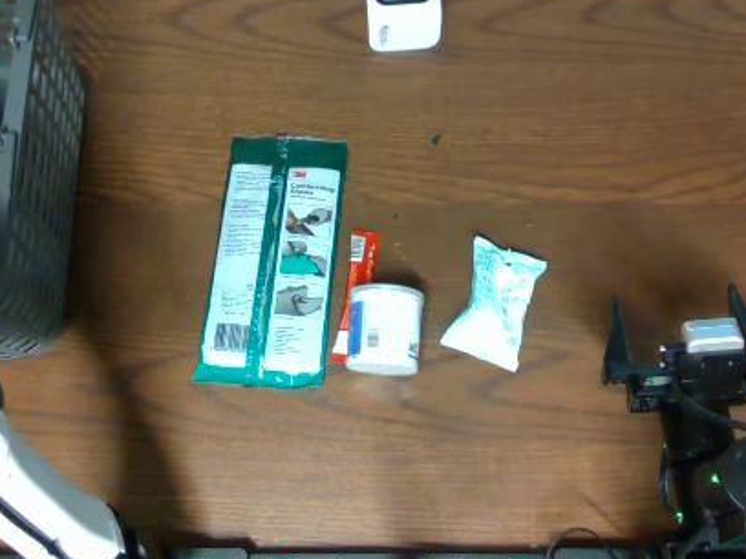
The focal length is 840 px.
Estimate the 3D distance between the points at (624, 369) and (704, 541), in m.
0.148
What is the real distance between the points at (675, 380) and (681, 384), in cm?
0.5
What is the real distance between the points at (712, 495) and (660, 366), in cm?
11.9
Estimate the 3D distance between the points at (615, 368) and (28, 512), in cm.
47.5
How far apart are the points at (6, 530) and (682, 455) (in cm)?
52.1
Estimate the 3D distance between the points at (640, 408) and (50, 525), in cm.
49.9
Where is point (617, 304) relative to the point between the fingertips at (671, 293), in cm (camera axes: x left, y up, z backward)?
5.2, -1.0, 0.5
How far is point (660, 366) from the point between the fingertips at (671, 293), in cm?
9.0
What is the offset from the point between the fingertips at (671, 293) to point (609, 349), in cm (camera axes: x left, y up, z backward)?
6.9, -4.7, 4.2
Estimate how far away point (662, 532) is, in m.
0.713
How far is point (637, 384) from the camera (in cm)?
70.4
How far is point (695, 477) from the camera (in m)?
0.644
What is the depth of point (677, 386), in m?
0.695
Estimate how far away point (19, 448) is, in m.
0.600
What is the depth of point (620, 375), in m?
0.727
